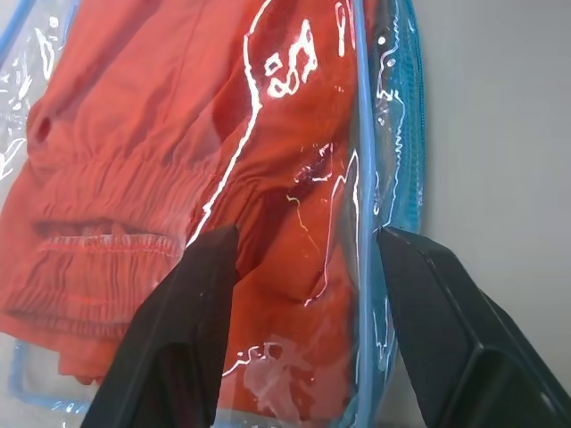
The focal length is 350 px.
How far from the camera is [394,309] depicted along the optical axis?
0.087 meters

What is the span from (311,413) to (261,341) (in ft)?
0.080

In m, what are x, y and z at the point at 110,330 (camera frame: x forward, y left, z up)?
(0.116, 0.059, -0.039)

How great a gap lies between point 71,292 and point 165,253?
0.043 meters

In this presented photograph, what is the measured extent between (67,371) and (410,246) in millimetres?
123

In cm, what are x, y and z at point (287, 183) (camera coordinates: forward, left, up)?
(11.5, -0.1, 1.1)

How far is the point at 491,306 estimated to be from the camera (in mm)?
65

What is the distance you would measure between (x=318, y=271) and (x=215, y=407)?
1.87 inches

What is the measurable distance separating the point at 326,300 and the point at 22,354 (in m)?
0.120

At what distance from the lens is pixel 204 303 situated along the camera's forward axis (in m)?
0.066

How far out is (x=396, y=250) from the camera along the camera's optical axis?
85 millimetres

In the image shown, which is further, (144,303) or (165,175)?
(165,175)

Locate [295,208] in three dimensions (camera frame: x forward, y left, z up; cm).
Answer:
(11.6, -0.3, 0.2)

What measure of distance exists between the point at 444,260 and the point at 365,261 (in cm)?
3.0

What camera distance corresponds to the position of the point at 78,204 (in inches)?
5.41

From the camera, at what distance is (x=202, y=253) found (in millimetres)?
78

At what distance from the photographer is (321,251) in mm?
108

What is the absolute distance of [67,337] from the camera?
12.6 cm

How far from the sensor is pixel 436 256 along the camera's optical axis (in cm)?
7.4
